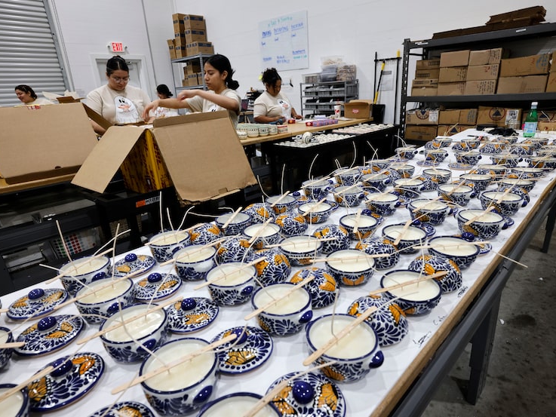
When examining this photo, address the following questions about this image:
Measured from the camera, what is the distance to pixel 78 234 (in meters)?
2.03

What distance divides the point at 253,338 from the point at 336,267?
0.98 ft

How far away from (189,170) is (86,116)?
82 cm

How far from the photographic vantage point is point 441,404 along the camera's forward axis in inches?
55.5

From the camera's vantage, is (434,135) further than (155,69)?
No

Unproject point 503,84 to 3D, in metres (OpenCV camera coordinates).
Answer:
(2.32, -1.27, 3.34)

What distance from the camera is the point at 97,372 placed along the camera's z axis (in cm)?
60

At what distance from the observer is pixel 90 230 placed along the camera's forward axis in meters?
2.10

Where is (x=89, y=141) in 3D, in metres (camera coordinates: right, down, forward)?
(-1.11, -0.40, 1.92)

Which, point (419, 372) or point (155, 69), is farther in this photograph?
point (155, 69)

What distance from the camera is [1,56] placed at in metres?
5.24

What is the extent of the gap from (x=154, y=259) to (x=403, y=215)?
902 mm

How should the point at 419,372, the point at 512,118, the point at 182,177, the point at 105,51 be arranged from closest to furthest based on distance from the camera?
1. the point at 419,372
2. the point at 182,177
3. the point at 512,118
4. the point at 105,51

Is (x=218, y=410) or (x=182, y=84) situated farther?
(x=182, y=84)

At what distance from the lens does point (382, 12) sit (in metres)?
4.52

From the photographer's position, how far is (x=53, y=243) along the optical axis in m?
2.06

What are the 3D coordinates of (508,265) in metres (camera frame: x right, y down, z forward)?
(0.74, 0.18, 1.04)

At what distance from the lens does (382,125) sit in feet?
13.9

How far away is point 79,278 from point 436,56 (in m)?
4.59

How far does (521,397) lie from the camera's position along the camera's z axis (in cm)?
142

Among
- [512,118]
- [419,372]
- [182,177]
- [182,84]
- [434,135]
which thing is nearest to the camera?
[419,372]

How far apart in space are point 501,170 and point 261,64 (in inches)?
218

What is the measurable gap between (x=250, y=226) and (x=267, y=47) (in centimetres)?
575
